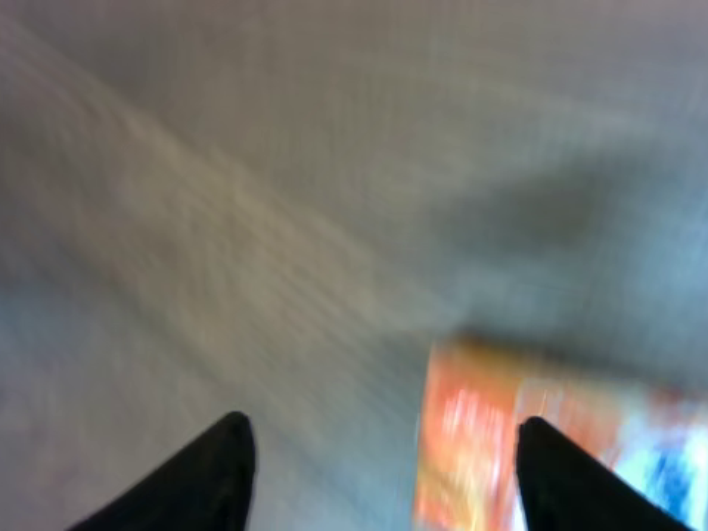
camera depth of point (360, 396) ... 171 mm.
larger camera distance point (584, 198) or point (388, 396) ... Point (388, 396).
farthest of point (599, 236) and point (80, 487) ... Point (80, 487).
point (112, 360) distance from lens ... 224 mm.
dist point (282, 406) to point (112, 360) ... 91 mm.
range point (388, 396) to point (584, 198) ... 91 mm.
